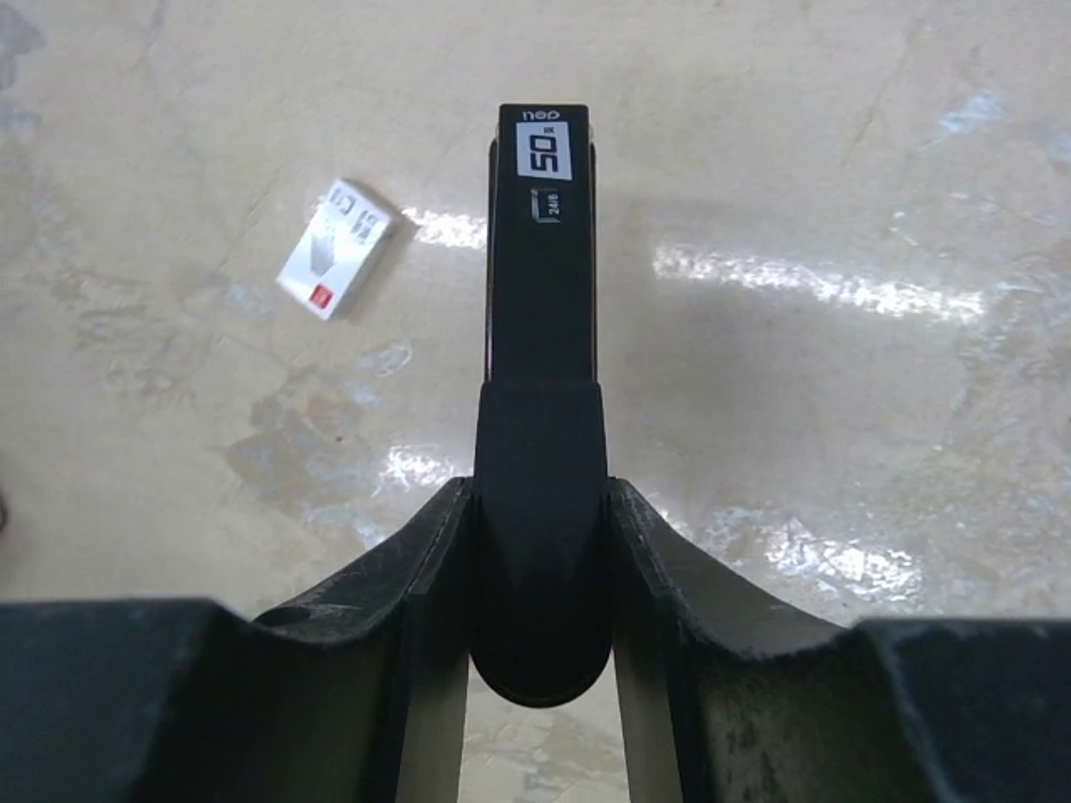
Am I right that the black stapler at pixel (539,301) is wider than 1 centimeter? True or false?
true
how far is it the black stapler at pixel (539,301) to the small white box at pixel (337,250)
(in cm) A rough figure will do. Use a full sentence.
The real-world distance between the black stapler at pixel (539,301) and the small white box at pixel (337,250) is approximately 16 centimeters.
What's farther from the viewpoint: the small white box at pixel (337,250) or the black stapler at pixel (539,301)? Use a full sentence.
Between the black stapler at pixel (539,301) and the small white box at pixel (337,250), the one that lies farther from the camera is the small white box.
